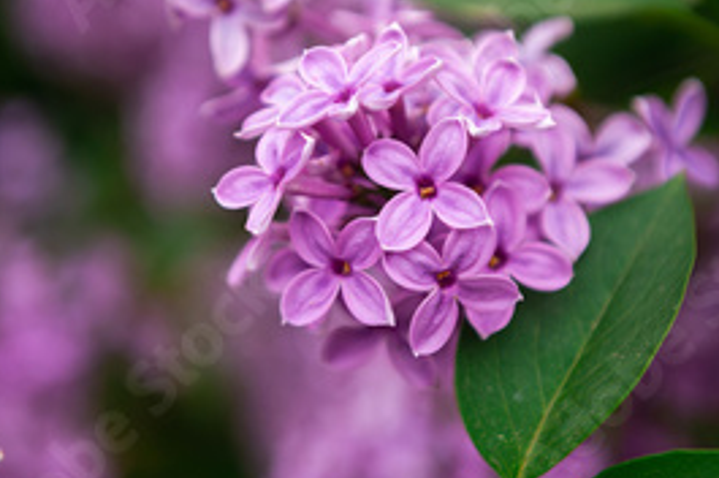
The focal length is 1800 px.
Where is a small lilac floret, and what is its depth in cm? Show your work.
Location: (576, 180)
Edge pixels: (571, 109), (579, 253)
Size in the image = √((579 - 571)² + (253 - 109)²) = 144 px
True size ≈ 1.5 cm
Distance = focal length · true size / size in the image = 1800 · 1.5 / 144 = 18.8 cm
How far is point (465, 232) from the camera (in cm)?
17.5
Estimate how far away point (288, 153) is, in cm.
17.5
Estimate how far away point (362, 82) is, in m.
0.176
